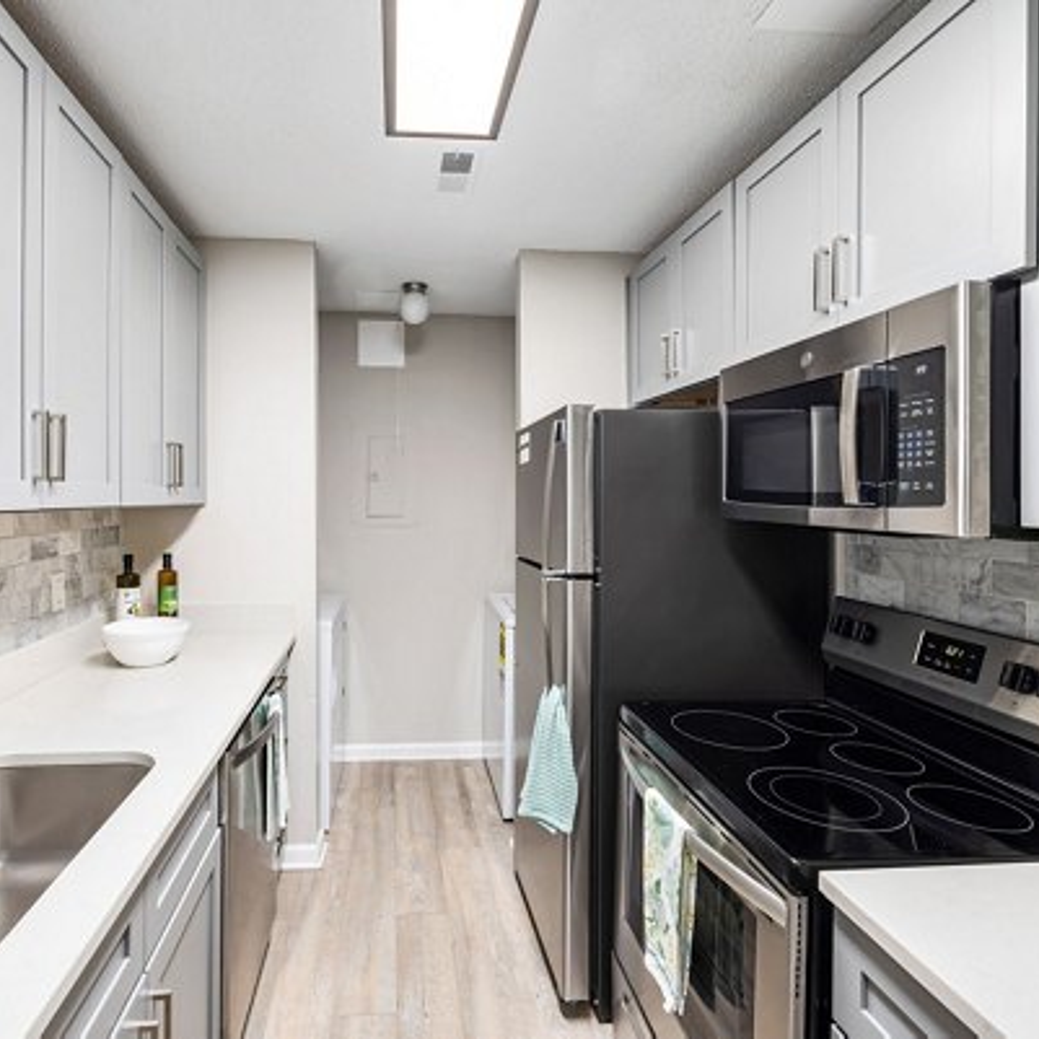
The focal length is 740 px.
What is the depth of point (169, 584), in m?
2.68
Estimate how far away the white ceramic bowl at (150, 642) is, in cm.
223.0
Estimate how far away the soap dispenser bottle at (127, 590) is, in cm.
257.8
